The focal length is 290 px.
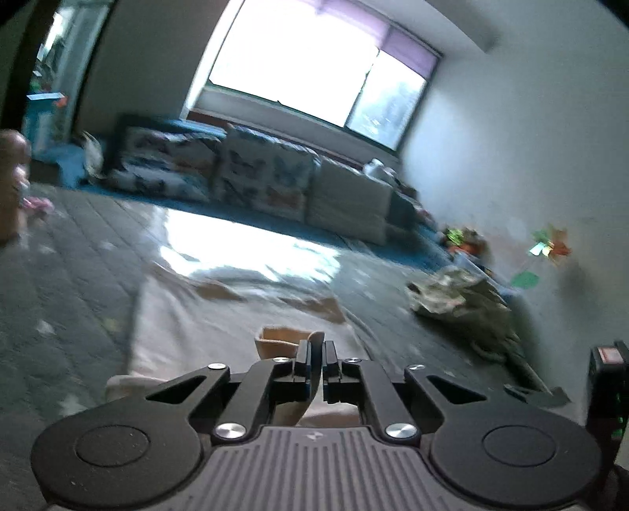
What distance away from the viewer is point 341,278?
56.7cm

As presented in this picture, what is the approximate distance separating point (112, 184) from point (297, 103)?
6.190 feet

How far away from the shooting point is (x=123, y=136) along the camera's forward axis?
1.322 metres

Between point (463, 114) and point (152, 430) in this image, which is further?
point (463, 114)

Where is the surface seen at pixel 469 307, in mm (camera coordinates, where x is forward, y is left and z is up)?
(533, -310, -65)

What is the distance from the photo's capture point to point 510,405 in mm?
60

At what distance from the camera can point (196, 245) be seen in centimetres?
45.7

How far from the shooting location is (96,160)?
1.139 m

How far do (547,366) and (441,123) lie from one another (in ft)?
7.521

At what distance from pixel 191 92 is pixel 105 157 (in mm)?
715

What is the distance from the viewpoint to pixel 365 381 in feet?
0.282

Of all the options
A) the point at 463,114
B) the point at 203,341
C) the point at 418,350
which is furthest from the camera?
the point at 463,114

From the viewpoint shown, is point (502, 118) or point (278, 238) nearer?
point (278, 238)

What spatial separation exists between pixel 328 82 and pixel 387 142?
0.919 metres

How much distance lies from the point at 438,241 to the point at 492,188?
60.3cm

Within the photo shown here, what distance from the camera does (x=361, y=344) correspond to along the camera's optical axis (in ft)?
1.332

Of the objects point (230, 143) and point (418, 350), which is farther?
point (230, 143)

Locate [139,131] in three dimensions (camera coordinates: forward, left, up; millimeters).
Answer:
(1344, 1066, 870)

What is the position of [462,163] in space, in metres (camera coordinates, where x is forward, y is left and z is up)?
(2.088, -1.223, 0.946)

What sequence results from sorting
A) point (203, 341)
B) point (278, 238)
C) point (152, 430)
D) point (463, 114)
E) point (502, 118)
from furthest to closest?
point (463, 114) > point (502, 118) > point (278, 238) > point (203, 341) > point (152, 430)

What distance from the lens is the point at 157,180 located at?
4.369ft

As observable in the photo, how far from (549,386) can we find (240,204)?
2.153 meters

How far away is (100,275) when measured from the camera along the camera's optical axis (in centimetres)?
29.6
